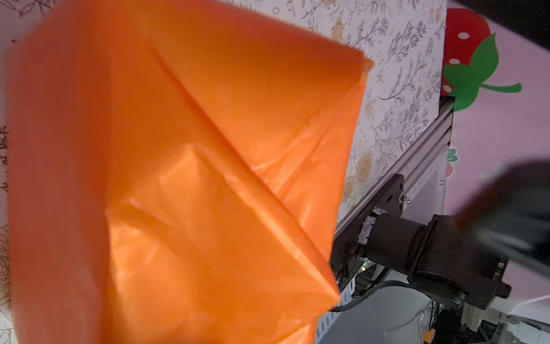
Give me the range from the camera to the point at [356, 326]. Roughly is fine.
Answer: 51 cm
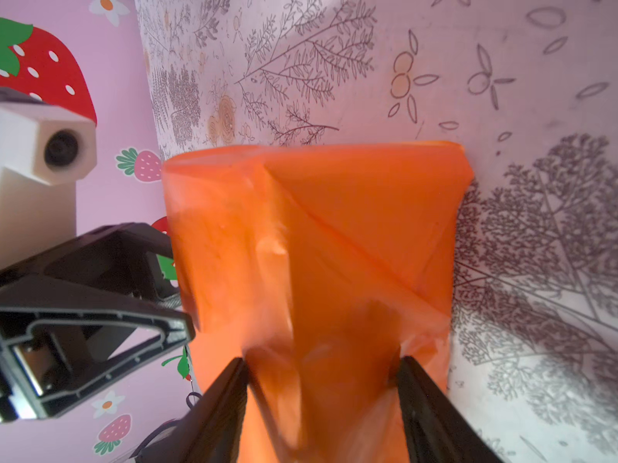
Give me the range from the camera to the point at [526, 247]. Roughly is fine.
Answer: 8 cm
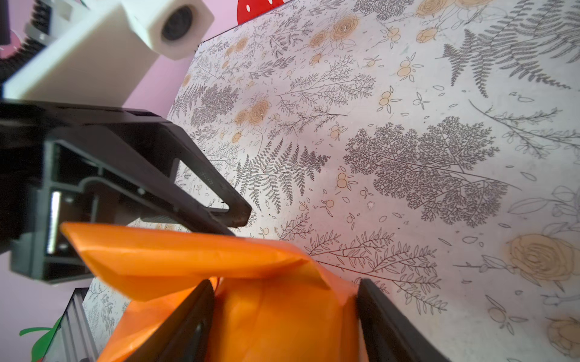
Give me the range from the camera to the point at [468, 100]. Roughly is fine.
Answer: 18 cm
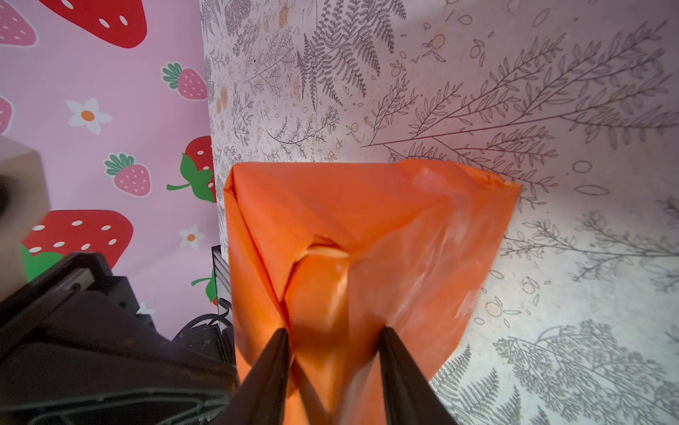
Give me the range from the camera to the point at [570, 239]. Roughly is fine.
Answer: 12 cm
